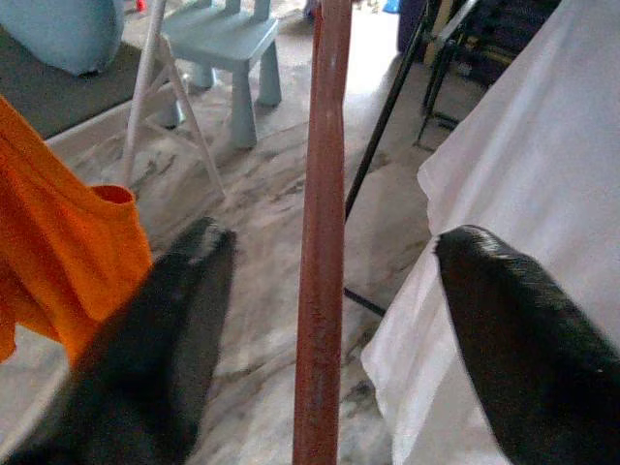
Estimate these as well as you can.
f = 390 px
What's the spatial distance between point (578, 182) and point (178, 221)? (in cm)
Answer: ~86.8 centimeters
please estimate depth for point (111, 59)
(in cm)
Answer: ~67.0 centimeters
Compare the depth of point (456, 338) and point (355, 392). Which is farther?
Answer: point (355, 392)
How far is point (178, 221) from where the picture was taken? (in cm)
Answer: ~96.0 centimeters
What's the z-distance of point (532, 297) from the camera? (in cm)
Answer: ~6.6 centimeters
